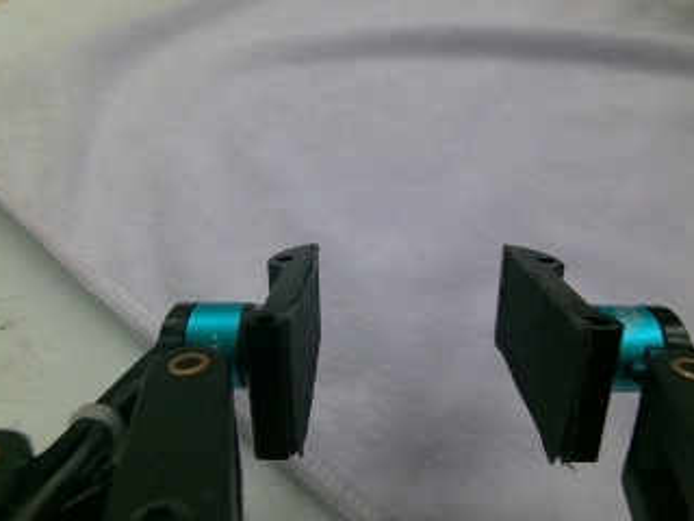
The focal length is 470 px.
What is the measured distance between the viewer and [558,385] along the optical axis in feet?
0.248

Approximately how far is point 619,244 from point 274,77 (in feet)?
0.582

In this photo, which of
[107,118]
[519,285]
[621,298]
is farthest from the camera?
[107,118]

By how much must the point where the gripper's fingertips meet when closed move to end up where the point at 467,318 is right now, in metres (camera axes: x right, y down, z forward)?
(0.027, 0.012, 0.047)

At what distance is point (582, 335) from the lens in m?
0.069

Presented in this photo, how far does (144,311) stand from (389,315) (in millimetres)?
82

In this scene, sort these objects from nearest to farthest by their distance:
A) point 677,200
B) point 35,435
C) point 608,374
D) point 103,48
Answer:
point 608,374
point 35,435
point 677,200
point 103,48

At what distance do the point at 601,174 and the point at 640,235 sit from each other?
1.38 inches

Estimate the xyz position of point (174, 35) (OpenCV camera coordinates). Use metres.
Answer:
(-0.096, -0.125, 0.265)

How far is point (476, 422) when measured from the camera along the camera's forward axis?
13.9 centimetres

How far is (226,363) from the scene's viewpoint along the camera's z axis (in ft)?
0.231

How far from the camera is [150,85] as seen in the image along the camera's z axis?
0.235 m

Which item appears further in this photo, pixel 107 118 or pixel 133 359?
pixel 107 118

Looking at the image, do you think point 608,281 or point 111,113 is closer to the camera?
point 608,281

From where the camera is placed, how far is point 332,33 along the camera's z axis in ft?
0.867

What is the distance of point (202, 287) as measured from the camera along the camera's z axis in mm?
166

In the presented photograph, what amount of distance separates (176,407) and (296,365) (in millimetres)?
22

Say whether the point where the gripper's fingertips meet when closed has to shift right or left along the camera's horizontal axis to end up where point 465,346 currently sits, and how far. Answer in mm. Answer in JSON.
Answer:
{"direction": "right", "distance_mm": 25}

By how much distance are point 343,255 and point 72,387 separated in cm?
9.6

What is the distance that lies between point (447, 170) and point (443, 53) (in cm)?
9.4

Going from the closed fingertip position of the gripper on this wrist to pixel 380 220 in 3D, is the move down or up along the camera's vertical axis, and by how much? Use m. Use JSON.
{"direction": "up", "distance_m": 0.023}

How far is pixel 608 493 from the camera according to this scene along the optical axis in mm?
127

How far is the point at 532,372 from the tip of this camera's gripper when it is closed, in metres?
0.037

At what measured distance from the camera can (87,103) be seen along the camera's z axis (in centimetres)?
22.7

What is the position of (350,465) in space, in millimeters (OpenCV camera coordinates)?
(1, 57, 131)

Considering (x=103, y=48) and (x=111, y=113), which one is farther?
(x=103, y=48)

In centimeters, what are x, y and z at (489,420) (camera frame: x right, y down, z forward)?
(4.3, 4.8, 13.9)
